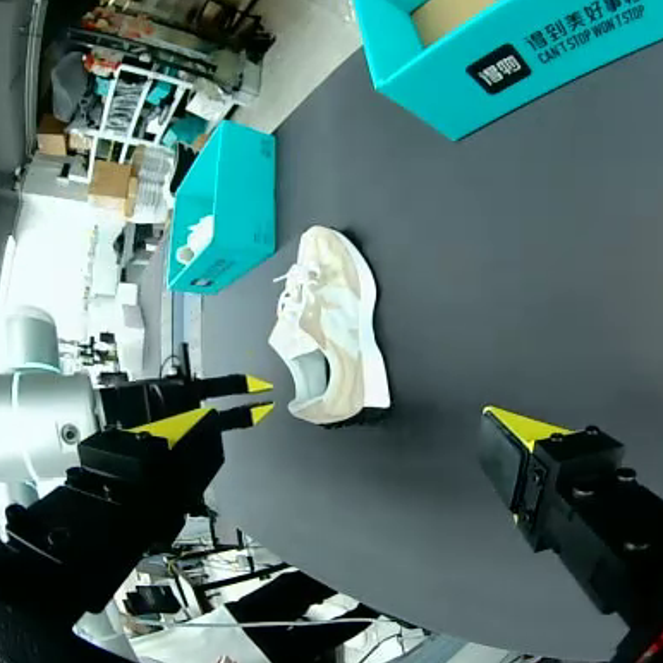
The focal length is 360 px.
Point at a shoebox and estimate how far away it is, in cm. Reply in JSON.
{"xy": [478, 30], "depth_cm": 24.8}
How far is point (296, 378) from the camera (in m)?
0.439
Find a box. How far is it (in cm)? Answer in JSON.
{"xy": [109, 193], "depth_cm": 237.0}
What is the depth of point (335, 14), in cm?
226.6
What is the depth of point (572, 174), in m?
0.301
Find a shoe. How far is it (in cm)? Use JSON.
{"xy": [322, 339], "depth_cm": 42.5}
